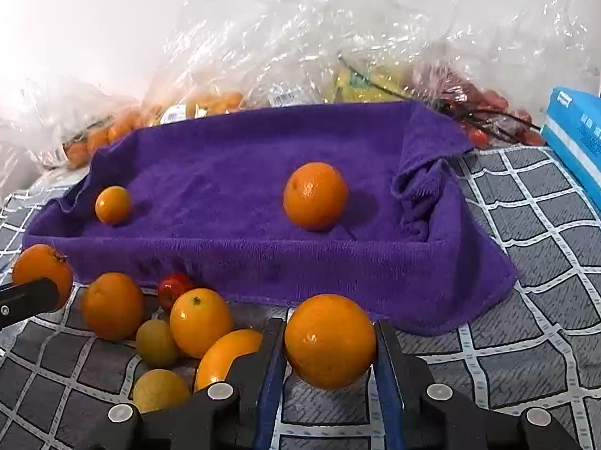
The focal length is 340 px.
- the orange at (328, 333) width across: 0.031 metres.
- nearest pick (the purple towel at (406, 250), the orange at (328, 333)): The orange.
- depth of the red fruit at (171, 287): 0.167 metres.
